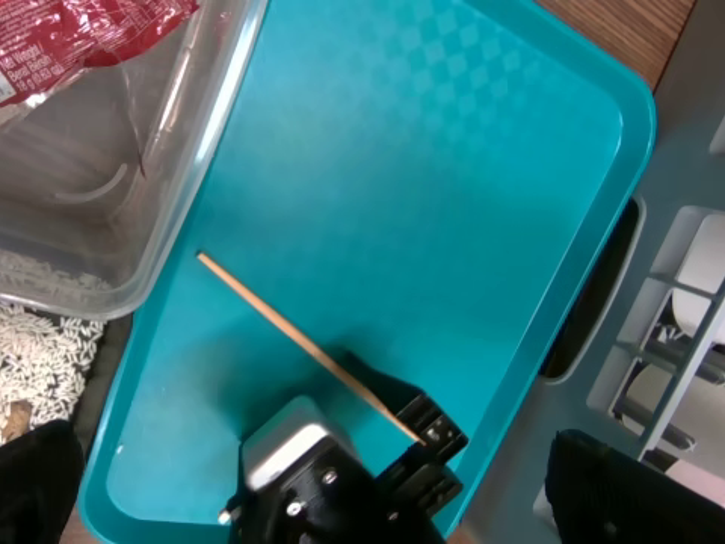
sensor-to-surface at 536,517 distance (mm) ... 388
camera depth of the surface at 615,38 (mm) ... 351
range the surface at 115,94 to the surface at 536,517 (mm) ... 409
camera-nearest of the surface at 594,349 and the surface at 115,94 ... surface at 115,94
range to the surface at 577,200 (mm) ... 379
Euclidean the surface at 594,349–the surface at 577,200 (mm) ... 111
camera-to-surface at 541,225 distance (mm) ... 374
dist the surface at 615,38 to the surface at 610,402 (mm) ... 253
